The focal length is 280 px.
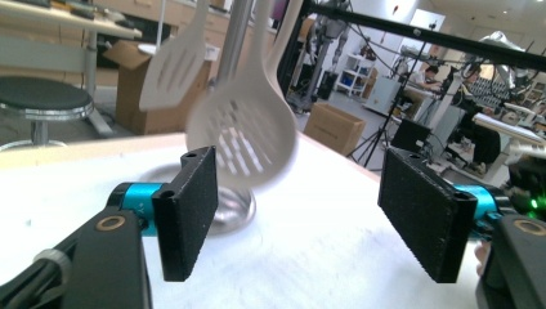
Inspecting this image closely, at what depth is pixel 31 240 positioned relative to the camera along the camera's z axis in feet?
0.761

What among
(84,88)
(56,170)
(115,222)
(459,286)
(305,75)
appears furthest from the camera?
(305,75)

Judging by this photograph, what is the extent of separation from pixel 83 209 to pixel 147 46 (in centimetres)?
157.4

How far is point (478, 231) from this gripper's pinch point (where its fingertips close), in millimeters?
62

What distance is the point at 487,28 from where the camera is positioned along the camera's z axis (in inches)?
156.30

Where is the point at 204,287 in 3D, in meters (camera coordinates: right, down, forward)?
(-0.060, 0.116, 0.242)

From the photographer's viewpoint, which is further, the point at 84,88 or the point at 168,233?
the point at 84,88

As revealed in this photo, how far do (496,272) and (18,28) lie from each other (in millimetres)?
2034

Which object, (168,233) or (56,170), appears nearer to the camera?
(168,233)

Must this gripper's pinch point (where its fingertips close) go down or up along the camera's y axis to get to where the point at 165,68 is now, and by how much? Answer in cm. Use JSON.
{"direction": "up", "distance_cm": 9.7}

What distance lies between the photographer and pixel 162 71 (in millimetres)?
292

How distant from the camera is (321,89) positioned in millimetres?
3861

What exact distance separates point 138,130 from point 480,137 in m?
3.472

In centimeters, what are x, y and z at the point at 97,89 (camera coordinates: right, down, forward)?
(-136.6, -50.5, 215.4)

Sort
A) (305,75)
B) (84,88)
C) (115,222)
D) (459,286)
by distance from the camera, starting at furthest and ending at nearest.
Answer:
(305,75) > (84,88) > (459,286) > (115,222)

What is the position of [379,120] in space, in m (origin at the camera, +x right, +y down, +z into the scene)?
(1.424, -0.458, 3.752)

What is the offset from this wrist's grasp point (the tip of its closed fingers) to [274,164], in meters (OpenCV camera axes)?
(-0.008, 0.001, 0.145)

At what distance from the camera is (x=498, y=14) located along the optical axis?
12.706 feet

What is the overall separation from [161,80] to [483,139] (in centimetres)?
374.4

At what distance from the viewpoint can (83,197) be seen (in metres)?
0.291

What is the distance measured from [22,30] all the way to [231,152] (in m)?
1.829

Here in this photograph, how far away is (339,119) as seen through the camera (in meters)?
2.185

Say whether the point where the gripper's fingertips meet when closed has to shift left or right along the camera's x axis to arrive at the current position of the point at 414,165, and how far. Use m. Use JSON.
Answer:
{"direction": "right", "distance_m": 0.034}

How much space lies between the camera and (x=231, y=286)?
0.250 meters

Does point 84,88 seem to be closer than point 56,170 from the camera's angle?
No

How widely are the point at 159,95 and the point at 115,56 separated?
150.5 centimetres

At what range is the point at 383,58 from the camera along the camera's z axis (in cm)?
394.0
